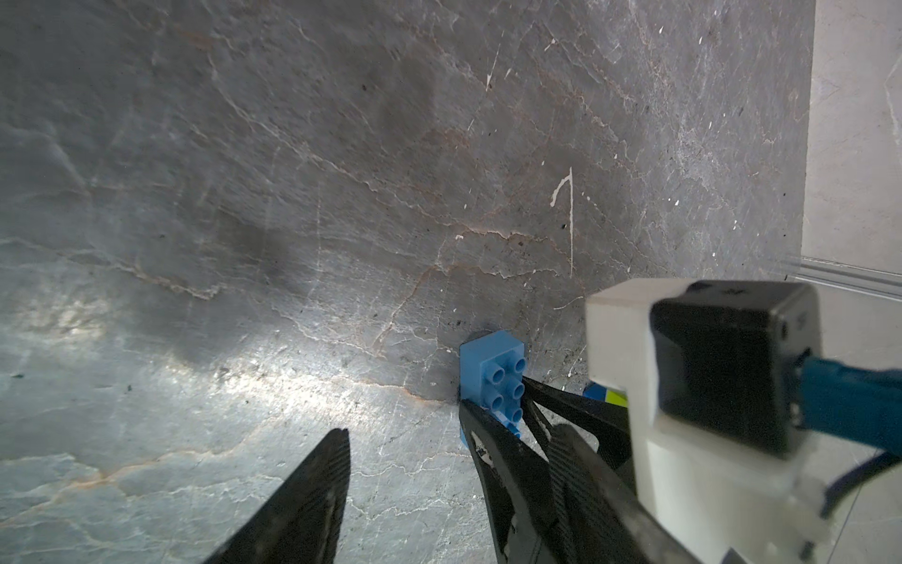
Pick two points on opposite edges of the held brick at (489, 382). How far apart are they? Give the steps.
Real size ≈ 3.6 cm
Edges: (460, 380), (523, 385)
Apparent size = √((523 − 460)² + (385 − 380)²) = 63 px
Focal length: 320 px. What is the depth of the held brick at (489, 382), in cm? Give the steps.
Distance = focal length × real size / apparent size = 320 × 3.6 / 63 = 18.3 cm
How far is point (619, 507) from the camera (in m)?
0.06
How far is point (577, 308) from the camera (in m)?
0.23
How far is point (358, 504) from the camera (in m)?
0.17
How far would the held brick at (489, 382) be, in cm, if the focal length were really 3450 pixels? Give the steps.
Distance = focal length × real size / apparent size = 3450 × 3.6 / 63 = 197.1 cm
